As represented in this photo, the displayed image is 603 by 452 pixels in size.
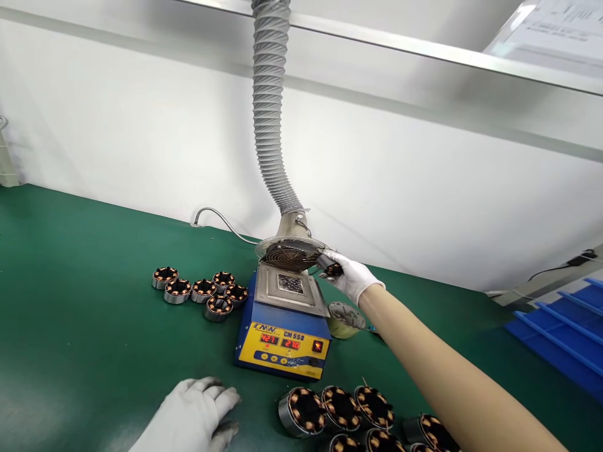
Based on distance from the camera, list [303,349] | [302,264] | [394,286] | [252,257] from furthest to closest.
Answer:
[394,286] → [252,257] → [302,264] → [303,349]

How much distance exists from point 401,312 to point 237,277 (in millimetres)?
356

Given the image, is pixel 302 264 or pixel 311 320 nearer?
pixel 311 320

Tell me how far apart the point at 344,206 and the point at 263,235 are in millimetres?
328

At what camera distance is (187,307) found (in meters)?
0.37

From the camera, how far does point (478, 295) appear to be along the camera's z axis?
3.567 ft

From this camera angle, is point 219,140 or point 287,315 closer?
point 287,315

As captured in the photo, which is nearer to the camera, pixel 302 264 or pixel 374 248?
pixel 302 264

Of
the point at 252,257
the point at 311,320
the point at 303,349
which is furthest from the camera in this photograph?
the point at 252,257

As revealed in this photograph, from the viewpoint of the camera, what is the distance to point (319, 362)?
1.114 feet

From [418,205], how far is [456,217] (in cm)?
13.7

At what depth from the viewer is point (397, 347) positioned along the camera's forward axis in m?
0.29

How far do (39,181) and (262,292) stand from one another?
108.6 centimetres

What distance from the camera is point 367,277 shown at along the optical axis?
35.5cm

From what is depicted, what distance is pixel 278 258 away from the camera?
1.530 ft

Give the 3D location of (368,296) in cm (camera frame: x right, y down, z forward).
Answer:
(9.2, 13.9, 33.2)

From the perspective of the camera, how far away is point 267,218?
752 millimetres

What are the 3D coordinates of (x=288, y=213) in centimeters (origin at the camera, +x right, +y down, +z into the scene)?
(-4.0, -4.6, 57.6)

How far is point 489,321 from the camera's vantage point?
94.8cm

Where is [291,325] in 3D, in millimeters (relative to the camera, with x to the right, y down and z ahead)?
(-19, 223, 340)

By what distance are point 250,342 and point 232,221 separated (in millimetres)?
556

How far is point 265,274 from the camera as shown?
42.7 cm

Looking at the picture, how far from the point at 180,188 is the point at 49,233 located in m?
0.47
